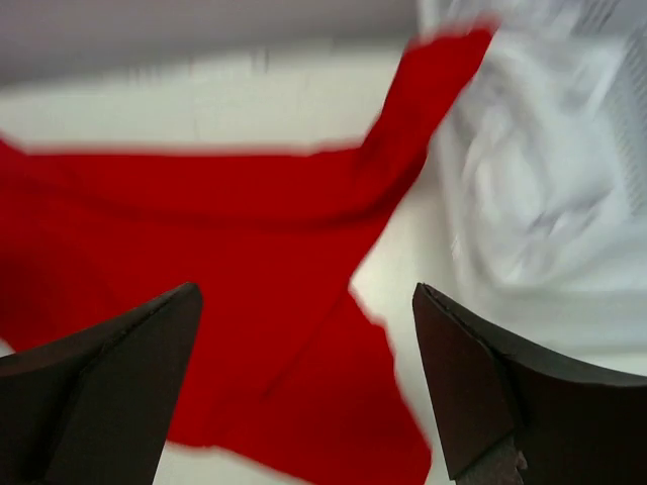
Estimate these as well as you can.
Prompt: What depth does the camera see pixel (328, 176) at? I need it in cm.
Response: 42.4 centimetres

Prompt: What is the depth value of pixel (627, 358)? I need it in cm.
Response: 37.3 centimetres

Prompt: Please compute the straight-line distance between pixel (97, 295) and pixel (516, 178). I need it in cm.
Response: 42.9 centimetres

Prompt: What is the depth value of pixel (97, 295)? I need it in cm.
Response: 40.8 centimetres

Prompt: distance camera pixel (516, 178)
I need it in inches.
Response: 14.2 inches

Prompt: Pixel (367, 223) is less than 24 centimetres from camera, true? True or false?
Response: false

